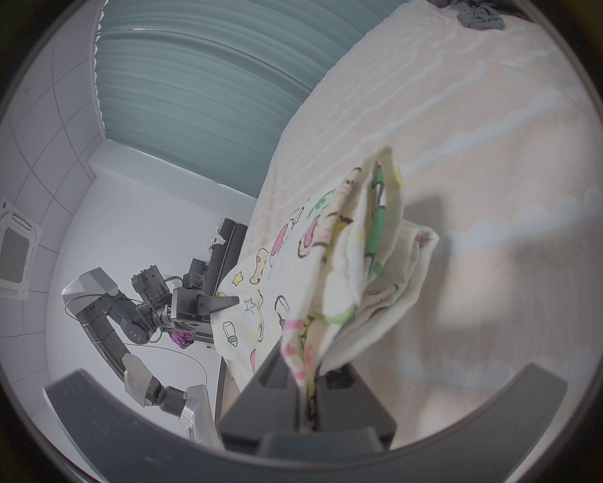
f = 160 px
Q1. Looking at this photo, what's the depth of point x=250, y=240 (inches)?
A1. about 24.4 inches

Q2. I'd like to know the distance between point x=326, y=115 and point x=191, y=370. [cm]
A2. about 267.9 centimeters

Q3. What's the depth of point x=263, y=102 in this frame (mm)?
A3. about 1116 millimeters

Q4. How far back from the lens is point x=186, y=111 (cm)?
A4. about 112.3 centimeters

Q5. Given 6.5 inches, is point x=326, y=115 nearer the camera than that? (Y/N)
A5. N

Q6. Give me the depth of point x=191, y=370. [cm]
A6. about 147.1 centimeters

